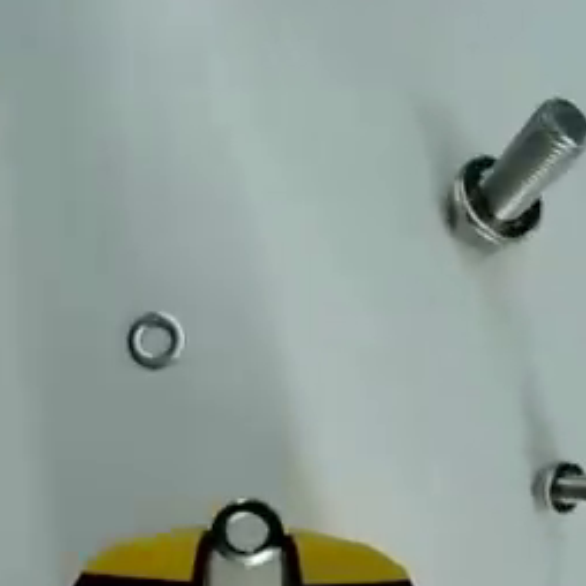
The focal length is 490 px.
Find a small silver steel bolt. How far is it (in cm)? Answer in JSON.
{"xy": [564, 485], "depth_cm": 12.9}
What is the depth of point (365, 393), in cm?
15.6
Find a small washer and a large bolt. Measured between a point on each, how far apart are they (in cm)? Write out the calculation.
Small washer: at (153, 358), depth ≈ 16.3 cm
Large bolt: at (497, 190), depth ≈ 14.2 cm
Difference across the image ≈ 12.8 cm
Depth difference = 16.3 - 14.2 = 2.1 cm
Distance = √(difference across the image² + depth difference²) = √(12.8² + 2.1²) = 13.0 cm
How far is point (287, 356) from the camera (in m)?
0.160
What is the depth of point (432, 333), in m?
0.160
